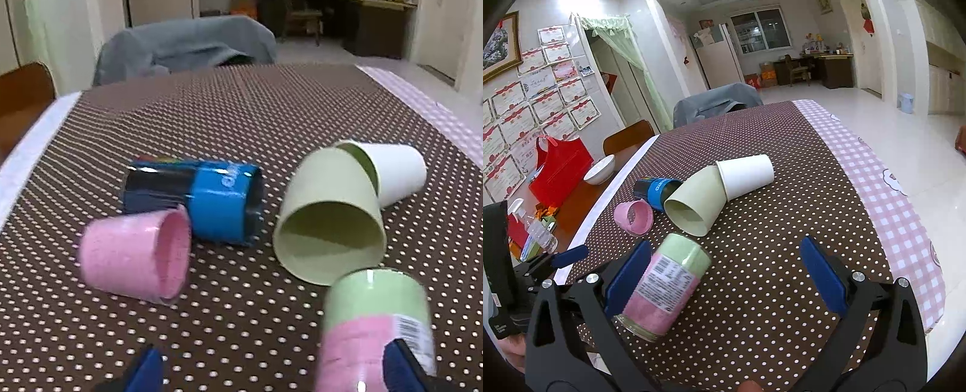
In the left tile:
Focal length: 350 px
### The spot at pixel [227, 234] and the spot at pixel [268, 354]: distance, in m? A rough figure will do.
0.09

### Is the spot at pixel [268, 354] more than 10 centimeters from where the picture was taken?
yes

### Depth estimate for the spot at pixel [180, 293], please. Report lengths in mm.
253

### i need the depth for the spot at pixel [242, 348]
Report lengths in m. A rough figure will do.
0.21

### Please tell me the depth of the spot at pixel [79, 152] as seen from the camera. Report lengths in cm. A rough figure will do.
45

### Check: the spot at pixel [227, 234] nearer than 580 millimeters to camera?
yes

